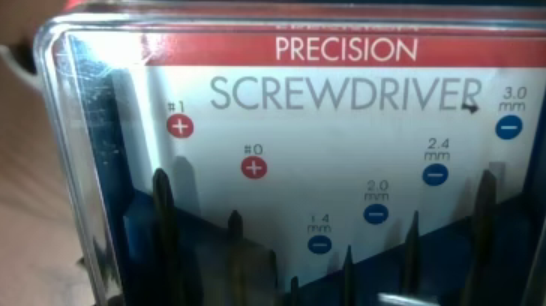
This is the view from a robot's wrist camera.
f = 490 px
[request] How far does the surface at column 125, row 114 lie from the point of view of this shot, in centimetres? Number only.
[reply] 7
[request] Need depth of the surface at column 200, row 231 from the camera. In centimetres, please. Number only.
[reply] 7
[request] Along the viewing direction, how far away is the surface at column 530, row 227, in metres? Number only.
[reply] 0.07
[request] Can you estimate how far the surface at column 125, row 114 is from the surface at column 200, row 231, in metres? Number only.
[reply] 0.02
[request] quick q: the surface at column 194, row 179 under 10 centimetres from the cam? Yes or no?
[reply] Yes
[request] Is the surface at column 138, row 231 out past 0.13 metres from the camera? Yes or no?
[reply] No
